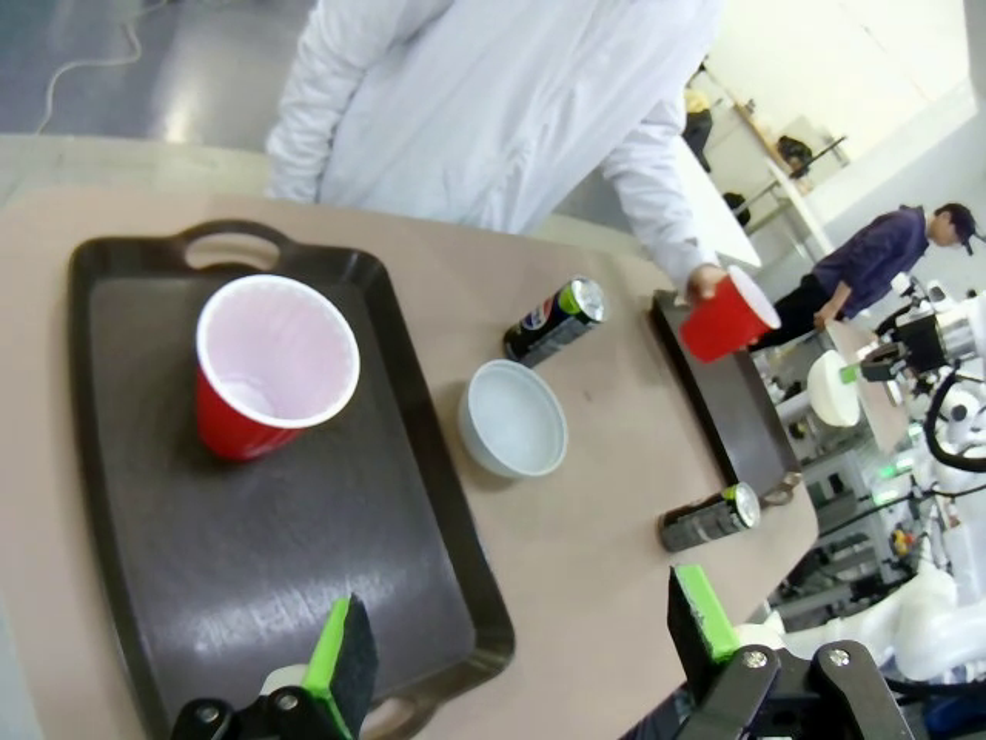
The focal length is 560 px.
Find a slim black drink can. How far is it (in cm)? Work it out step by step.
Position in the image: (555, 321)
Edge pixels: (542, 306), (568, 344)
Apparent size = √((568 - 542)² + (344 - 306)²) = 46 px
Actual size ≈ 4.7 cm
Distance from the camera = focal length × actual size / apparent size = 560 × 4.7 / 46 = 57.2 cm
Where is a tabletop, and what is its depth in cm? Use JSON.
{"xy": [586, 509], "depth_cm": 57.1}
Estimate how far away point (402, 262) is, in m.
0.567
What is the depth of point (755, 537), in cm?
78.2
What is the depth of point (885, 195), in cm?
283.1
